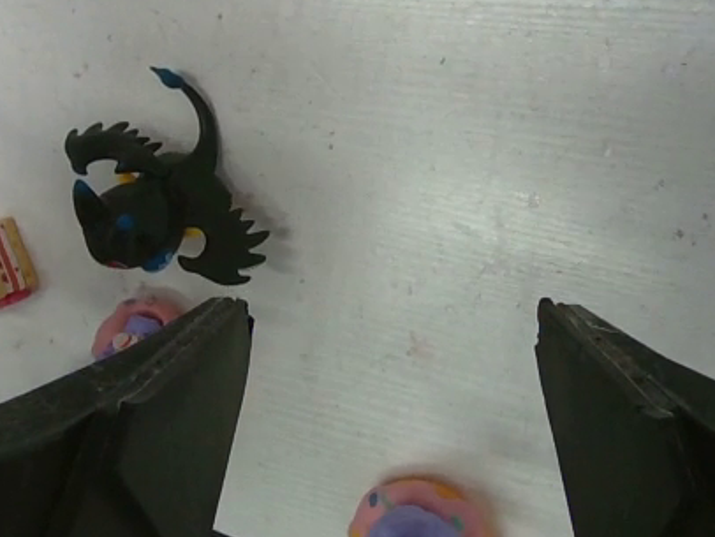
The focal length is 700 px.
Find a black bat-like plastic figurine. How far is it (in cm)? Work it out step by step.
Location: (138, 222)
Edge pixels: (83, 228), (216, 167)
Size in pixels = √((216 − 83)² + (228 − 167)²) = 146 px
Actual size ≈ 5.7 cm
Depth = focal length × actual size / size in pixels = 700 × 5.7 / 146 = 27.3 cm
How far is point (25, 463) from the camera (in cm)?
6.6
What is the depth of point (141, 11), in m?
0.30
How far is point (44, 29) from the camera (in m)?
0.32
